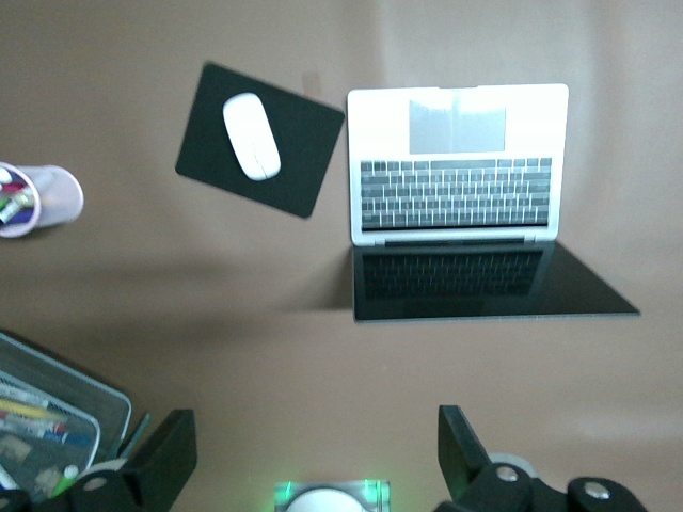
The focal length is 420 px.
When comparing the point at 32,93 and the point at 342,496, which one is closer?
the point at 32,93

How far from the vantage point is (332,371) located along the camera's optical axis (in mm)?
654

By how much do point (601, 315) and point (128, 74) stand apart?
660 mm

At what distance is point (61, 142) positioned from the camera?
586mm

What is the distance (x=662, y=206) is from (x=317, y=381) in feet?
1.895

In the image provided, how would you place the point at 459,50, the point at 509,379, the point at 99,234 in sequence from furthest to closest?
the point at 509,379 → the point at 99,234 → the point at 459,50

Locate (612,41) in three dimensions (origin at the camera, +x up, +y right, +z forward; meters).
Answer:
(0.296, 0.361, 0.553)

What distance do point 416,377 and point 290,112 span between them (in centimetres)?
44.2

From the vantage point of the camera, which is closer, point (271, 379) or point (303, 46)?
point (303, 46)

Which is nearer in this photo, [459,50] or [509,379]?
[459,50]

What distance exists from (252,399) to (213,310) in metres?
0.158

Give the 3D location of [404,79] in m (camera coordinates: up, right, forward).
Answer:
(0.249, 0.083, 0.567)

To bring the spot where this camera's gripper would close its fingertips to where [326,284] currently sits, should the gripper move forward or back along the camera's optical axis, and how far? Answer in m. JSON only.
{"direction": "forward", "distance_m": 0.462}

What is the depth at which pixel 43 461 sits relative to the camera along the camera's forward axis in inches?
24.56

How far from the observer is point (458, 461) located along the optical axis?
0.120 meters

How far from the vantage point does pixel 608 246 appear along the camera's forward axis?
611 millimetres

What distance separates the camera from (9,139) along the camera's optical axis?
1.922ft

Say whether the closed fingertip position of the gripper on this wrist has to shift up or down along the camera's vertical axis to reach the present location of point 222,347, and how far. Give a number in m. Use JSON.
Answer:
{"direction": "down", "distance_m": 0.074}

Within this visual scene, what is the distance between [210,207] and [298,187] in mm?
132

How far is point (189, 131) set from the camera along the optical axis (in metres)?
0.582

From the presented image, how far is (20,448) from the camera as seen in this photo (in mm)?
623

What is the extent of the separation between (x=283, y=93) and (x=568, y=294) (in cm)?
44.5

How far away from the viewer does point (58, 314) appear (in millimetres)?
639

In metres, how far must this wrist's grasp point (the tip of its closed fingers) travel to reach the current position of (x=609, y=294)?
0.420

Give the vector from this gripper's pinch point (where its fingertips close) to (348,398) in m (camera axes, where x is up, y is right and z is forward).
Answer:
(-0.159, 0.016, 0.499)

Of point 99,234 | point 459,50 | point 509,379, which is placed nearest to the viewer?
point 459,50

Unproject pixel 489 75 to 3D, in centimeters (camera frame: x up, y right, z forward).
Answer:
(25.5, 19.8, 56.4)
